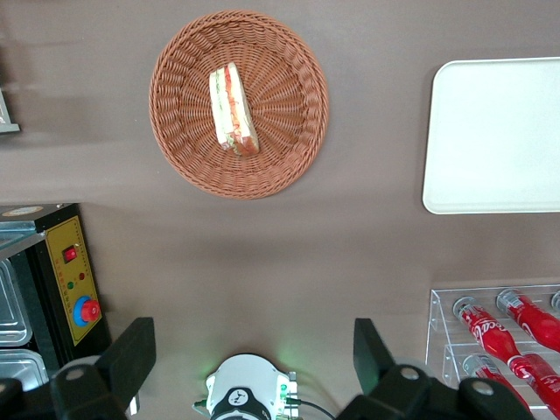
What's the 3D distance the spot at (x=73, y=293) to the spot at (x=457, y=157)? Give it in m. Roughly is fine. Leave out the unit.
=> 0.74
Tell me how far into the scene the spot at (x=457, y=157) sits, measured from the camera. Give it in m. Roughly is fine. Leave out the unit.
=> 0.61
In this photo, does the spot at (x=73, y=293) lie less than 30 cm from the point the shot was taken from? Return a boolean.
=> False
